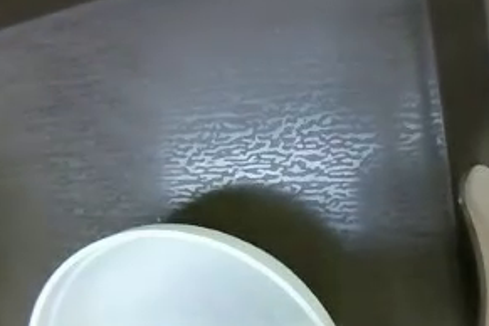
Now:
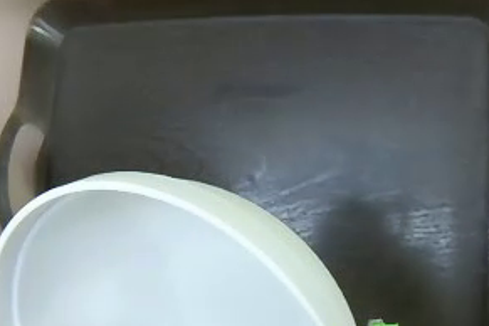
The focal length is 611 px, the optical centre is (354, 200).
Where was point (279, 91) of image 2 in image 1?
[51, 158]
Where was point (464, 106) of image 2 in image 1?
[379, 129]
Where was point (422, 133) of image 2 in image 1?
[306, 196]
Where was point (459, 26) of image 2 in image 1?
out of view
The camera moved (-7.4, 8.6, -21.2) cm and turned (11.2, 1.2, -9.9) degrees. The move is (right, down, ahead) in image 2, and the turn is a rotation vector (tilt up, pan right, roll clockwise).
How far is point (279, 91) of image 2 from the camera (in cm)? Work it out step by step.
Same point in image 1: (51, 158)
Lens distortion: too large to triangulate
Estimated depth: about 44.1 cm
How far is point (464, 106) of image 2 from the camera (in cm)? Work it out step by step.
Same point in image 1: (379, 129)
Lens distortion: small
With the camera's turn undone = (379, 129) rotated by (-11.2, -1.2, 9.9) degrees = (368, 253)
Disparity in y = 253 - 106 = 147 px
Pixels from centre = 253 - 200 = 53 px
Depth = (focal length * move down - pixels from centre * move ahead) / disparity = (611 * 8.6 - 53 * (-21.2)) / 147 = (5254.6 - (-1123.6)) / 147 = 6378.2 / 147 = 43.4 cm
